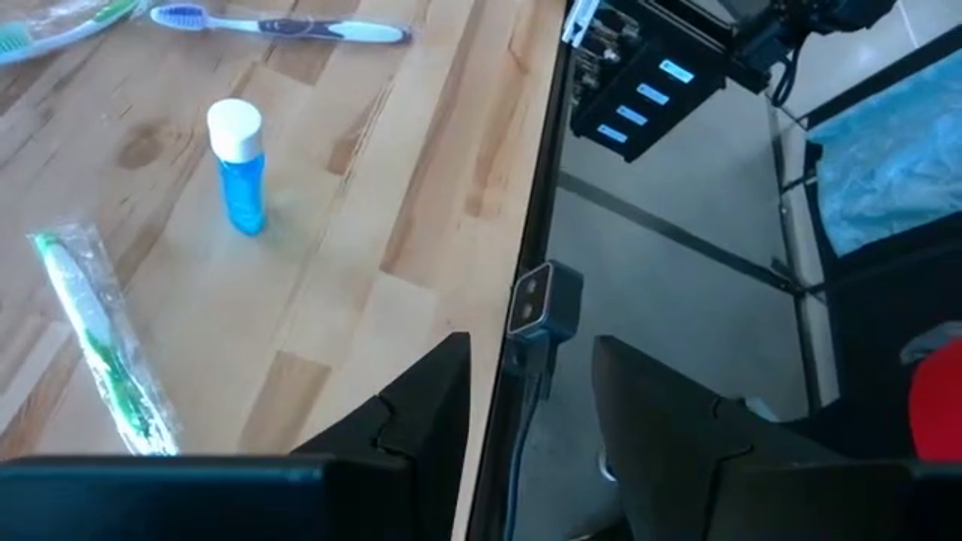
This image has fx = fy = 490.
In the tool frame, the small blue bottle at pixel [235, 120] is offset from the fingertips by 12.4 cm to the left, 4.6 cm up and 13.4 cm forward.
The plastic-wrapped toothbrush at pixel [68, 247] lies ahead of the gripper tips, along the gripper axis, by 14.2 cm.
The side offset from the fingertips to the plastic-wrapped toothbrush at pixel [68, 247] works out to 22.6 cm to the left.
